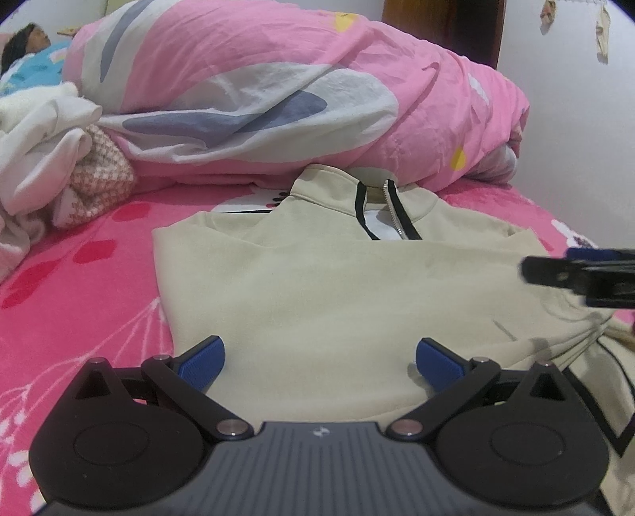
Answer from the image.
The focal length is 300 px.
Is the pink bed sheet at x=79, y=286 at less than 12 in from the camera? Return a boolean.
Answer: True
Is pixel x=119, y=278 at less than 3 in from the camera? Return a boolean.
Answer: False
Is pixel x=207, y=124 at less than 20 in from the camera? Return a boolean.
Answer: True
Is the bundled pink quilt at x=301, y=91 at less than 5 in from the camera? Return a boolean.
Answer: False
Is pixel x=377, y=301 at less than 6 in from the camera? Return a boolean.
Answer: False
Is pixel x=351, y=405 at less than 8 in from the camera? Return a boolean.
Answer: True
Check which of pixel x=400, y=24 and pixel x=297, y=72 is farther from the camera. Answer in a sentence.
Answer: Comparing pixel x=400, y=24 with pixel x=297, y=72, the object at greater depth is pixel x=400, y=24.
